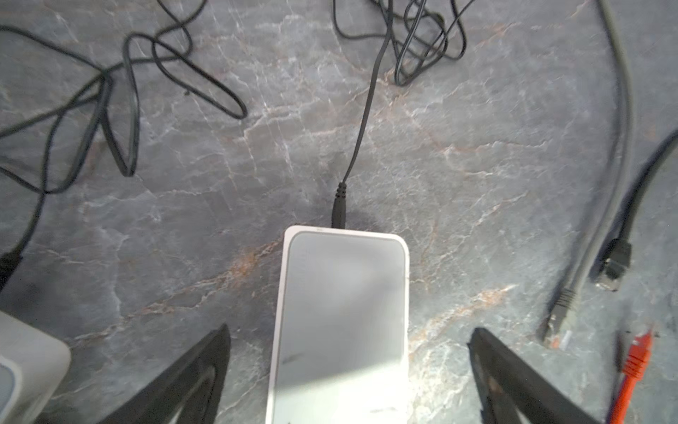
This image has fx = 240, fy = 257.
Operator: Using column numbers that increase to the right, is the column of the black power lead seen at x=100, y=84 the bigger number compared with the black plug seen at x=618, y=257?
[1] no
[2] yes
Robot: [1] no
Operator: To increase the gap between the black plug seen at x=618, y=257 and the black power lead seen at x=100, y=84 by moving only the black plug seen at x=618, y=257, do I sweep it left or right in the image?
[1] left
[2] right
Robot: [2] right
